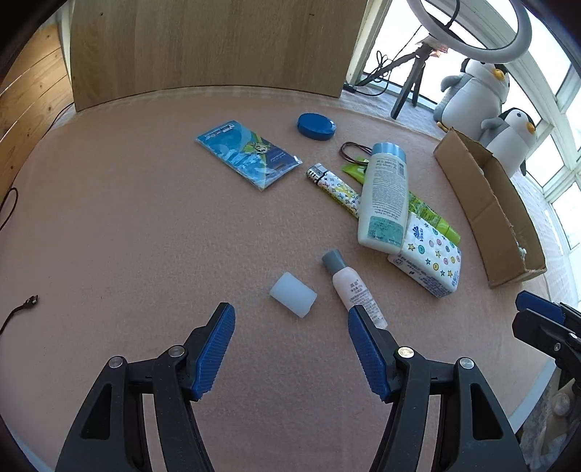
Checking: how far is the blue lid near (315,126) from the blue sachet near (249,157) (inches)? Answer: 4.0
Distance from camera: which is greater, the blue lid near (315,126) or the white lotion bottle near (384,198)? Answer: blue lid
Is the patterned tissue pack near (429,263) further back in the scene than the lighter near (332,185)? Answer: No
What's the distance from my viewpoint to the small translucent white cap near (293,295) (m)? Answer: 0.150
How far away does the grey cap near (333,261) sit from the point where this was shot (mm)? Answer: 165
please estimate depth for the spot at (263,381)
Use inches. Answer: 5.1
